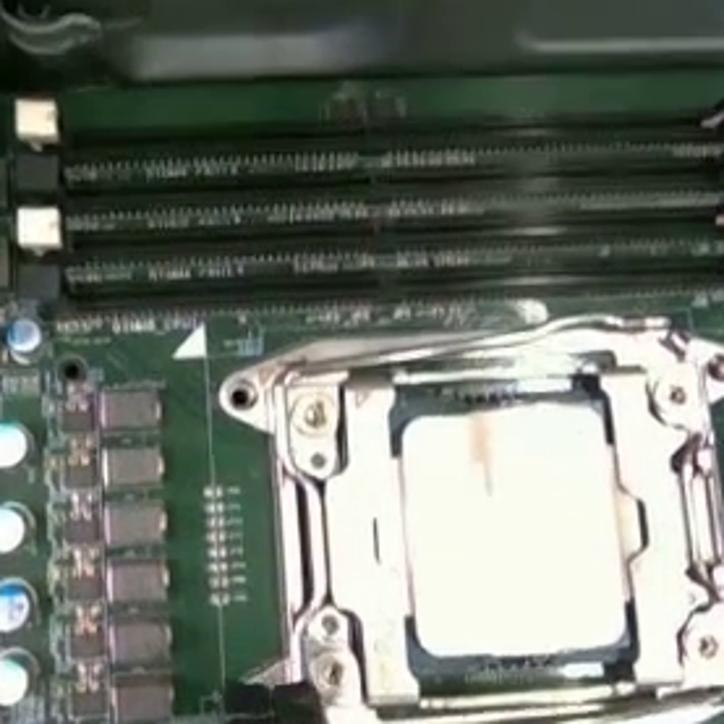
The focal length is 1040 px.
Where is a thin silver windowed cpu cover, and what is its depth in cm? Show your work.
Pixel: (670, 440)
Opposite edges: (280, 557), (719, 509)
Apparent span = √((719 − 280)² + (557 − 509)²) = 442 px
Real span ≈ 8.3 cm
Distance from the camera = focal length × real span ÷ apparent span = 1040 × 8.3 ÷ 442 = 19.5 cm
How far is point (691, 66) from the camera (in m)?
0.212
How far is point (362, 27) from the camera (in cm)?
19.8
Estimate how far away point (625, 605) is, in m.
0.188
